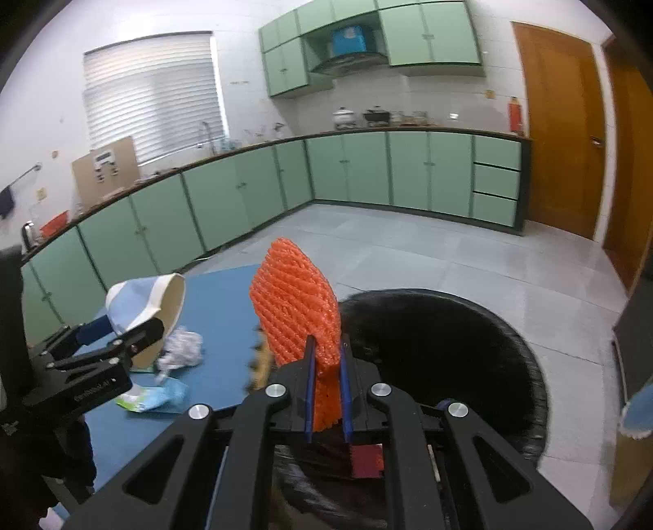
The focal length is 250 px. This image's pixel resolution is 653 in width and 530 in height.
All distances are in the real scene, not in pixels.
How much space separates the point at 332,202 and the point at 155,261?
6.086 ft

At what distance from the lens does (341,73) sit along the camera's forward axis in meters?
2.08

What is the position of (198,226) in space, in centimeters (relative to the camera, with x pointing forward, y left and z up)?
(176.4, 101.5, 40.7)

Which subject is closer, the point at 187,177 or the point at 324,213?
the point at 187,177

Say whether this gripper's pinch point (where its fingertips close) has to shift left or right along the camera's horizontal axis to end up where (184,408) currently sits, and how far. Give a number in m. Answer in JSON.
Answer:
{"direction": "left", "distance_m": 0.193}

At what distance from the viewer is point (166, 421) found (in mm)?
245

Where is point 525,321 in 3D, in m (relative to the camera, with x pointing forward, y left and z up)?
(0.897, -0.936, -0.205)

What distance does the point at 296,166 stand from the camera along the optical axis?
2.42 meters

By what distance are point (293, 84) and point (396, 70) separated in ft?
3.82

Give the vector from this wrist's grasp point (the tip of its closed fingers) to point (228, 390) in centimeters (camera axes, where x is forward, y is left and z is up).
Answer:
(15.8, 13.0, -11.2)

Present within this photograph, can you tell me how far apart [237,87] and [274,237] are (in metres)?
1.87

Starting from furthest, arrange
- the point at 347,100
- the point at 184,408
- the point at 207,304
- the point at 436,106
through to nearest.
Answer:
the point at 347,100 > the point at 436,106 > the point at 207,304 > the point at 184,408

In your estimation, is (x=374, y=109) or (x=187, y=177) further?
(x=374, y=109)

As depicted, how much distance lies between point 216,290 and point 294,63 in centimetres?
278.0

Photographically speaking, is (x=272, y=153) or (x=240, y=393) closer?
(x=240, y=393)

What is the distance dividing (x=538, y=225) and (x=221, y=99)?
3407 mm

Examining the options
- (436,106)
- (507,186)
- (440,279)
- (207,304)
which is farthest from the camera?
(436,106)

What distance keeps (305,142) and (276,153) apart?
41.9 centimetres

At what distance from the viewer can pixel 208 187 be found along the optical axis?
1737 millimetres

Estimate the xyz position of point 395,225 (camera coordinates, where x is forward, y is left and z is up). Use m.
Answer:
(1.966, -0.558, 0.428)

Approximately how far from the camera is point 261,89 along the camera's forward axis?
2.29 meters

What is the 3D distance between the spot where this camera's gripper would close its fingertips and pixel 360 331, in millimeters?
247

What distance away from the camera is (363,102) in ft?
7.41

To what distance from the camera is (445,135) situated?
1545 millimetres

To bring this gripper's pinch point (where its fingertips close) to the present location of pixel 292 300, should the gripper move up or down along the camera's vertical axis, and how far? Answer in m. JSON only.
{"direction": "up", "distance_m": 0.023}

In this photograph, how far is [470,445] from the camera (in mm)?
47

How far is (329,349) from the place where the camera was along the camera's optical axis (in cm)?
11.6
